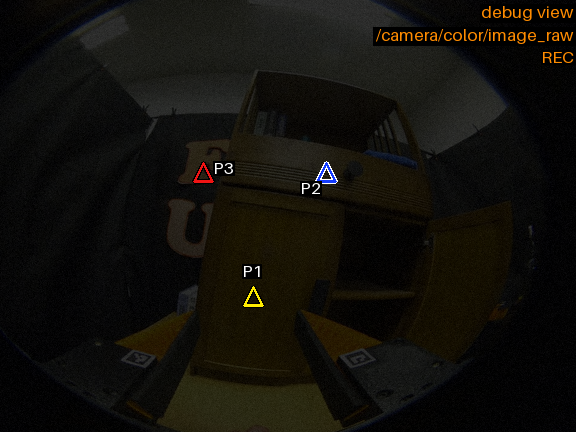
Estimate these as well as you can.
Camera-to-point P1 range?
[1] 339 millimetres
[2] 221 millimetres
1
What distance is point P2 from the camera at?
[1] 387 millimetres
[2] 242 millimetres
1
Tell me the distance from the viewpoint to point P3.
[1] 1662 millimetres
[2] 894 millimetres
2
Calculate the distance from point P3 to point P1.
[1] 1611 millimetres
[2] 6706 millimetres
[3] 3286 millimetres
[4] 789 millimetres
4
